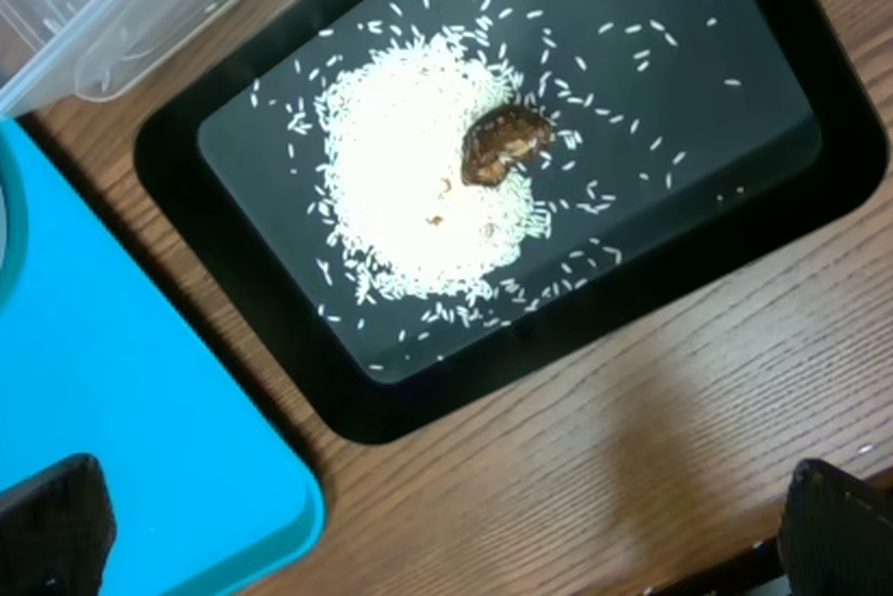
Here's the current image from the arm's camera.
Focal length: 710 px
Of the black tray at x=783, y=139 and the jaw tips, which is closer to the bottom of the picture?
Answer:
The jaw tips are closer to the bottom edge than the black tray at x=783, y=139.
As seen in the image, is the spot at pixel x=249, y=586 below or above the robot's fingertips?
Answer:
In the image, the spot at pixel x=249, y=586 is below the robot's fingertips.
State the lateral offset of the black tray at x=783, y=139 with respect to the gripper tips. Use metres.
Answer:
Roughly 0.145 metres to the right for the black tray at x=783, y=139.
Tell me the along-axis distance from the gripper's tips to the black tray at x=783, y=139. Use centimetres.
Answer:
Roughly 22.2 centimetres ahead of the tips.
